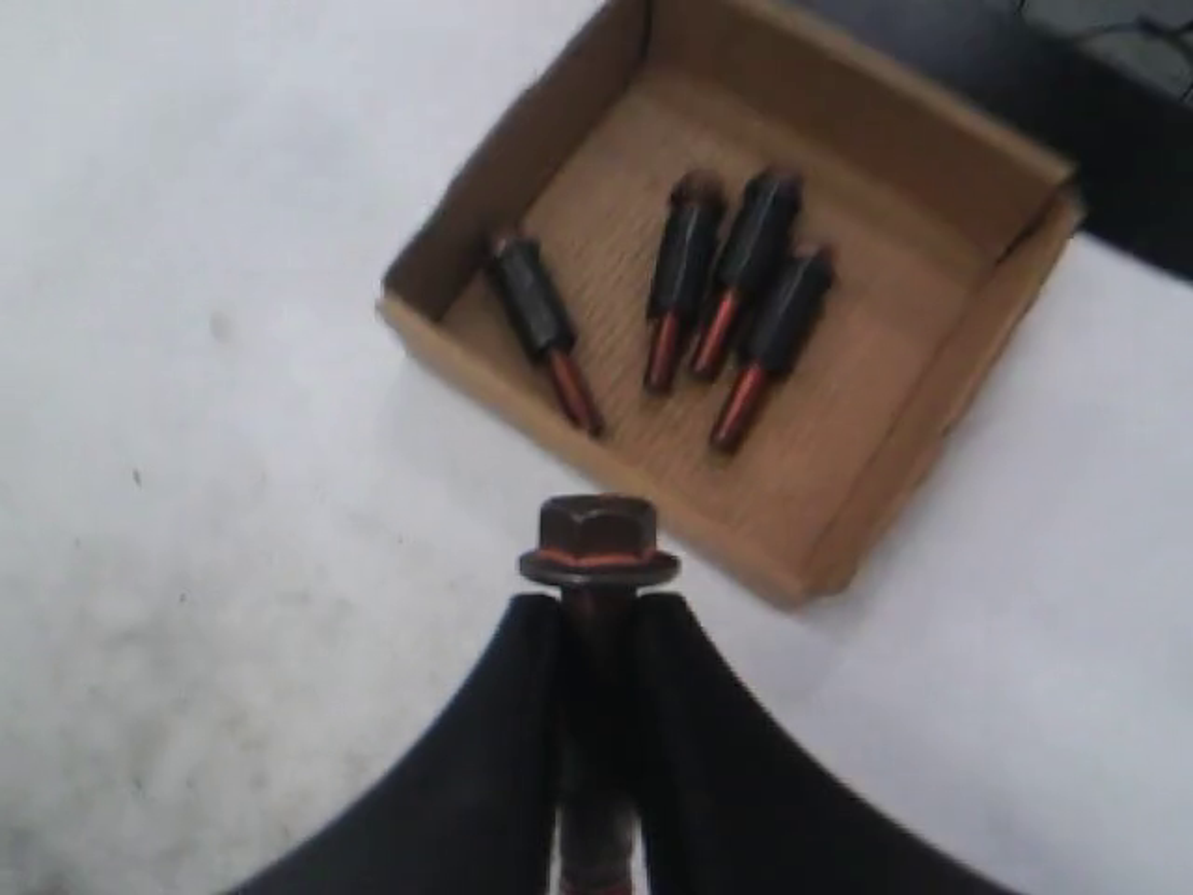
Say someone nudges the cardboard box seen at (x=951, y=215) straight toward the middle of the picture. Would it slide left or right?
left
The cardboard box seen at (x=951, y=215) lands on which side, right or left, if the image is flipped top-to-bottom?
right
